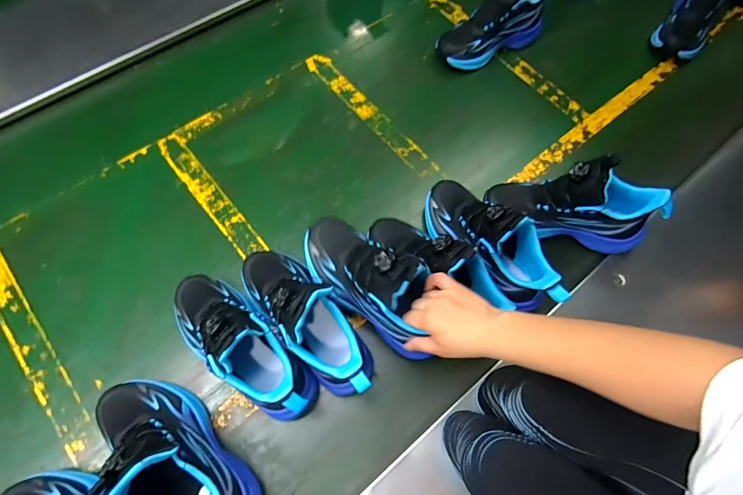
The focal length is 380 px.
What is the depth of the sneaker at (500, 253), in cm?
52.3
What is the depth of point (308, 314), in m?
0.430
